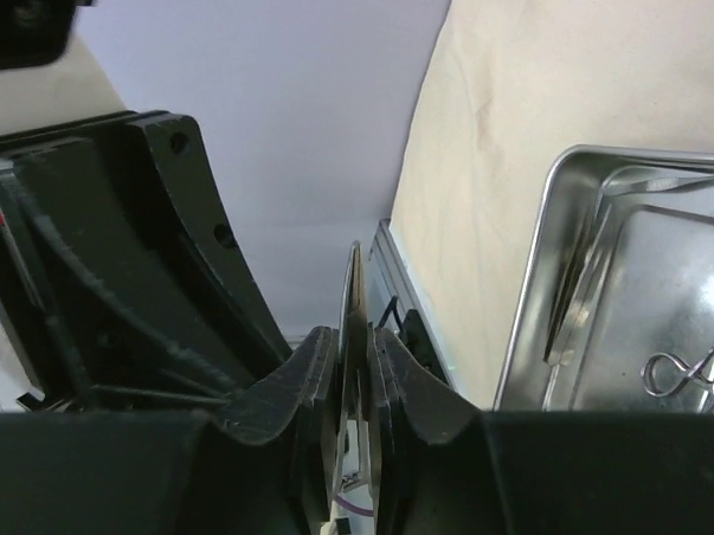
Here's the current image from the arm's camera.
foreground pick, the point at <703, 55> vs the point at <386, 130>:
point at <703, 55>
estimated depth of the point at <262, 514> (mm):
50
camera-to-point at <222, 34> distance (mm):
549
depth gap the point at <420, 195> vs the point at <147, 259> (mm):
492
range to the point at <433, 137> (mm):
589
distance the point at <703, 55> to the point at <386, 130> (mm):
447
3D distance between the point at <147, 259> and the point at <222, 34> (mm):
508
